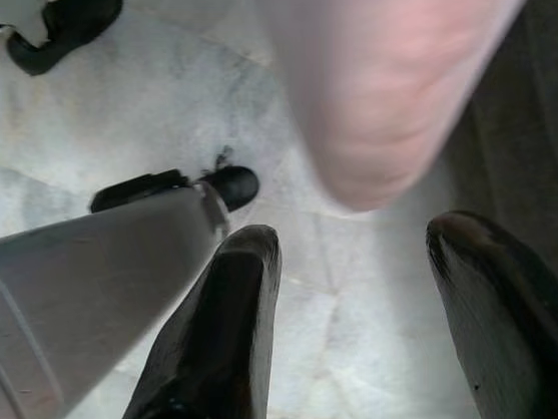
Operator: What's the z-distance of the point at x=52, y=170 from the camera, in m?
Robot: The point at x=52, y=170 sits about 0.641 metres away.
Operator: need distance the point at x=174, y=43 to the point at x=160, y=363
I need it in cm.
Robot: 62.7 centimetres or so.
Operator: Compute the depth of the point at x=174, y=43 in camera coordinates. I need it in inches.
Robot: 24.0 inches.
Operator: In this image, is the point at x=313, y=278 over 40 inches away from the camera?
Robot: Nope
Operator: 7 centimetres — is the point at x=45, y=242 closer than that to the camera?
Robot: Nope
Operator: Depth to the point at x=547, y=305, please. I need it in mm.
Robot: 62 millimetres or so.
